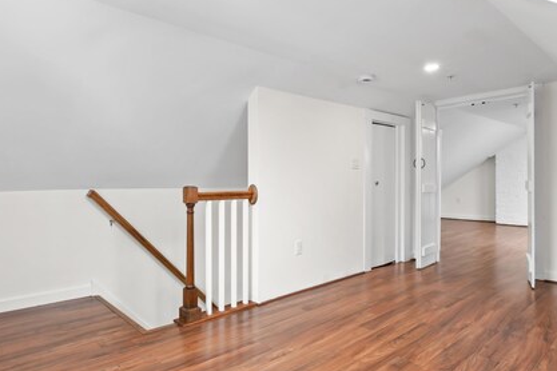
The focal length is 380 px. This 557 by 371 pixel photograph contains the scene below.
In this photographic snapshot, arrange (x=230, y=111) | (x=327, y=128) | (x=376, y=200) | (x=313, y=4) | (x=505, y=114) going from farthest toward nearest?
(x=505, y=114) > (x=376, y=200) > (x=327, y=128) > (x=230, y=111) > (x=313, y=4)

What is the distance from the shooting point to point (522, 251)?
5607 millimetres

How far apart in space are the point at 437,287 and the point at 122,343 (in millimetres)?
2852

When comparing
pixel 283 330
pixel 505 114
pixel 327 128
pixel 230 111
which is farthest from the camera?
pixel 505 114

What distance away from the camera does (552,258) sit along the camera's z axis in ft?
13.4

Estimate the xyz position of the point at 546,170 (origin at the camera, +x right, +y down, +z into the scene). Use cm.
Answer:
(273, -16, 409)

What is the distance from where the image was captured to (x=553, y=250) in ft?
13.4

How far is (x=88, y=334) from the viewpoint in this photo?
7.94ft

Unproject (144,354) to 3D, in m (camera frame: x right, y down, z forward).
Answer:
(-0.78, 0.97, 2.12)

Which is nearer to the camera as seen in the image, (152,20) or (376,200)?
(152,20)

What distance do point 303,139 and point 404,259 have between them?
232 cm

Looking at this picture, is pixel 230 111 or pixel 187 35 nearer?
pixel 187 35

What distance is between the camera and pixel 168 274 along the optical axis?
3.91 metres

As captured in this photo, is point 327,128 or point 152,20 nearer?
point 152,20

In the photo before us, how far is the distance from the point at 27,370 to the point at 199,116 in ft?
6.57

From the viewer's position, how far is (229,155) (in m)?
3.56

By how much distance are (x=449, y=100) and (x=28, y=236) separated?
457 centimetres

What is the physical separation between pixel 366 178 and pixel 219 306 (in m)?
2.19

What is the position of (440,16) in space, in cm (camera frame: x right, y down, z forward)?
(95, -100, 230)

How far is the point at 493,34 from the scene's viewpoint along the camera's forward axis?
2.62 meters

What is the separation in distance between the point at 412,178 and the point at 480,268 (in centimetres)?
127

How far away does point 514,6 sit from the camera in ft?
6.38

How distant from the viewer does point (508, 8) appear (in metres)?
2.07
